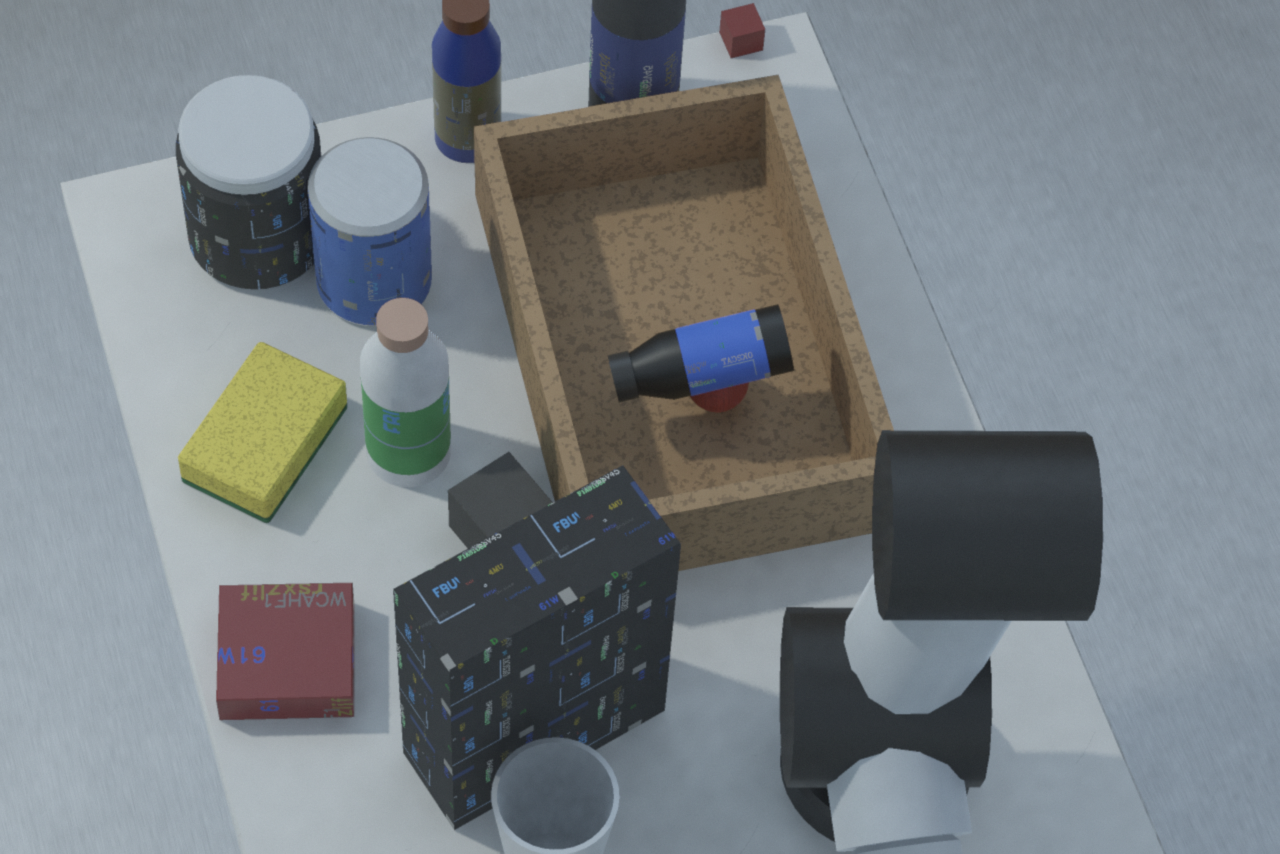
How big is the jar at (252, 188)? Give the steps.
Physical span: about 13.9 cm
Endpoints: (240, 76), (263, 288)
Span in pixels = sqrt((263 - 240)^2 + (288 - 76)^2) = 213 px
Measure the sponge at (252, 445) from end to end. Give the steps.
Physical span: about 10.2 cm
Endpoints: (217, 498), (308, 364)
Span in pixels = sqrt((308 - 217)^2 + (498 - 364)^2) = 162 px
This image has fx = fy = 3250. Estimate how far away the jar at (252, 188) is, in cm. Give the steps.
Depth = focal length * physical span / span in pixels = 3250 * 13.9 / 213 = 212.1 cm
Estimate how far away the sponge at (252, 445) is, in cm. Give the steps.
Depth = focal length * physical span / span in pixels = 3250 * 10.2 / 162 = 204.6 cm
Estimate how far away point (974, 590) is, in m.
1.449
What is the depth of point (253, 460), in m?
1.980
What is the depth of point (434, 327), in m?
2.070
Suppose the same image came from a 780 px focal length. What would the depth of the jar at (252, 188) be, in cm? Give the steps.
Depth = focal length * physical span / span in pixels = 780 * 13.9 / 213 = 50.9 cm
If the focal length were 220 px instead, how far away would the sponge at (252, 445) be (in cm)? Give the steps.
Depth = focal length * physical span / span in pixels = 220 * 10.2 / 162 = 13.9 cm
